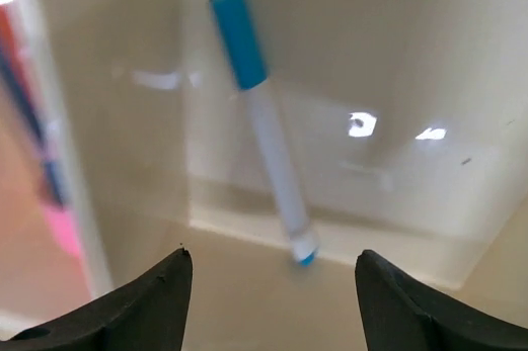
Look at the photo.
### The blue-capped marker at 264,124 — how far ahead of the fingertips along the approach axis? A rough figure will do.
2in

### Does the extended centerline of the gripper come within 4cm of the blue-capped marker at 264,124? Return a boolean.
true

